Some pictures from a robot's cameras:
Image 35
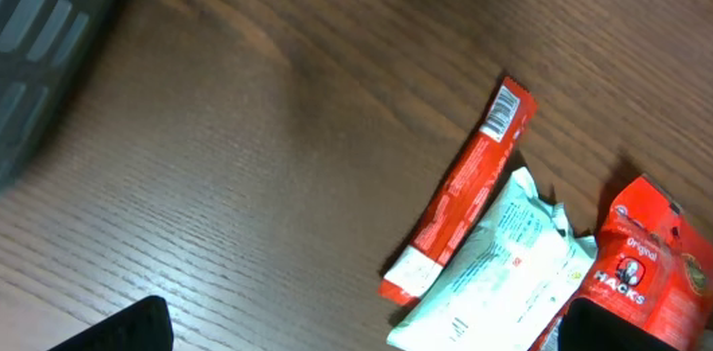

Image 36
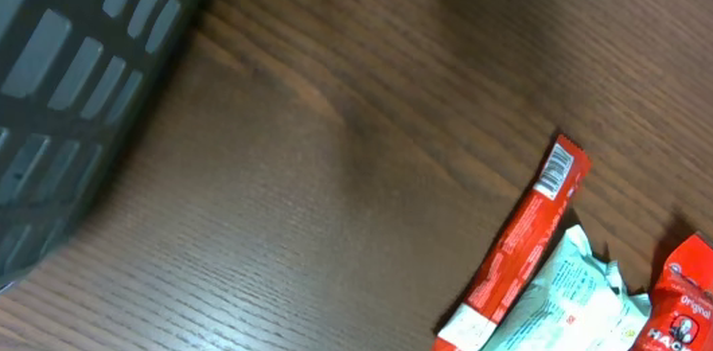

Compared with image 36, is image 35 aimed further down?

Yes

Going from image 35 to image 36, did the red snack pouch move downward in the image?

Yes

